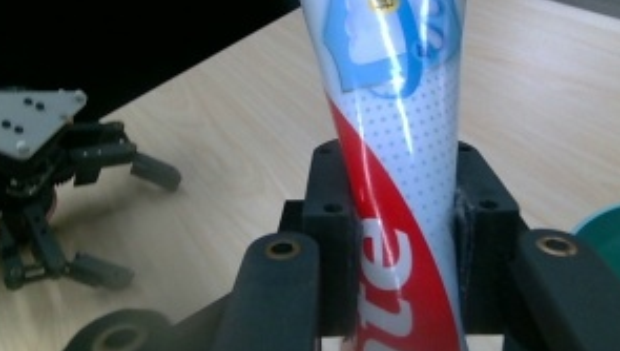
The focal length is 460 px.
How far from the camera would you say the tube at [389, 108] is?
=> 8.1 centimeters
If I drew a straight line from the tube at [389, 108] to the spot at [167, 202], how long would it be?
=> 34.2 centimeters
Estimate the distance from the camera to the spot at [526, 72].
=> 37.2 centimeters
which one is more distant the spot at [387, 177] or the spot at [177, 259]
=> The spot at [177, 259]
